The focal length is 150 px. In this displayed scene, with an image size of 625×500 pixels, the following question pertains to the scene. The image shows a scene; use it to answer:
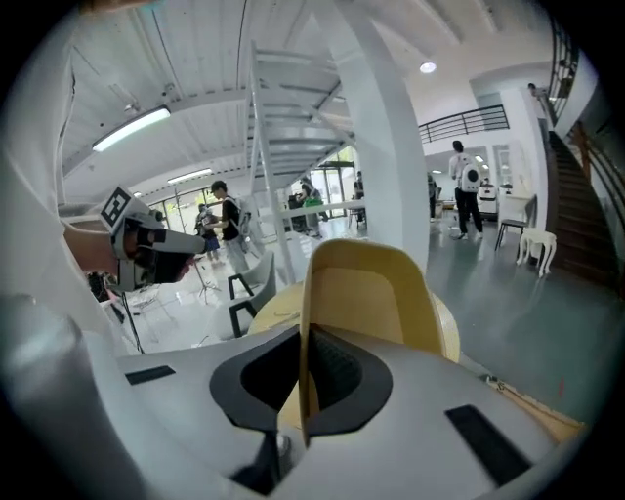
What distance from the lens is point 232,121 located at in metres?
1.942

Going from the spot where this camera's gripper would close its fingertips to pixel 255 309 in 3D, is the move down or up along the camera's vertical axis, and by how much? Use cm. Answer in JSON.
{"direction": "down", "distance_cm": 27.1}

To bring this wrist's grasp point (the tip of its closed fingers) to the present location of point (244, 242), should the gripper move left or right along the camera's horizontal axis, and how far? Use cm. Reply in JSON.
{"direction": "left", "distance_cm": 88.9}

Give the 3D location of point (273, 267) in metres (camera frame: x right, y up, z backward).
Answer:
(-0.235, -0.102, -0.907)

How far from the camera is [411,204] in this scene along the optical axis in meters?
0.564

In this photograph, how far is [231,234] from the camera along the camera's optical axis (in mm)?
1761

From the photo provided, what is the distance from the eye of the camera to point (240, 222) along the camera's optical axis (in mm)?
1779

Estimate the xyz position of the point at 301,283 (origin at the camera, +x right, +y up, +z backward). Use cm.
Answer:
(-4.6, -15.0, -66.1)

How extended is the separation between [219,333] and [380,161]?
4.033 feet

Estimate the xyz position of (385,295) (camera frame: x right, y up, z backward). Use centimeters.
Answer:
(7.8, -4.7, -14.3)

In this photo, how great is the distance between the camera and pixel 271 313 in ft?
1.683

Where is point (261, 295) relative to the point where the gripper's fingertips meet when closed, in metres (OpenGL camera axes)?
(-0.276, -0.199, -0.685)

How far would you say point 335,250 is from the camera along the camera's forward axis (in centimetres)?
14.2

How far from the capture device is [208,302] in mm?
1792

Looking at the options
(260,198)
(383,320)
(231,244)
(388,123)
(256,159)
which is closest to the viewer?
(383,320)

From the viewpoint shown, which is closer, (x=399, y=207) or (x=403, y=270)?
(x=403, y=270)

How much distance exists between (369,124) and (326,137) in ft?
1.036

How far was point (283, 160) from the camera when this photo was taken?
3.526ft

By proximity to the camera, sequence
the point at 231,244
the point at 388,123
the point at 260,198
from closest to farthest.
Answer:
the point at 388,123, the point at 231,244, the point at 260,198

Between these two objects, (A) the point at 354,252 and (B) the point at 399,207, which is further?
(B) the point at 399,207

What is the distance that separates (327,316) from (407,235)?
63.0 centimetres

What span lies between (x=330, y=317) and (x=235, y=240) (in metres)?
1.934

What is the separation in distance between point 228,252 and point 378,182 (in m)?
1.881

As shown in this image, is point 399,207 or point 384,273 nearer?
point 384,273

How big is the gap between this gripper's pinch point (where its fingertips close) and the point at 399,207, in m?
0.622

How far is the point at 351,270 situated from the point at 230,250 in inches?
77.45

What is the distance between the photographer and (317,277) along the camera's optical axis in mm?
146
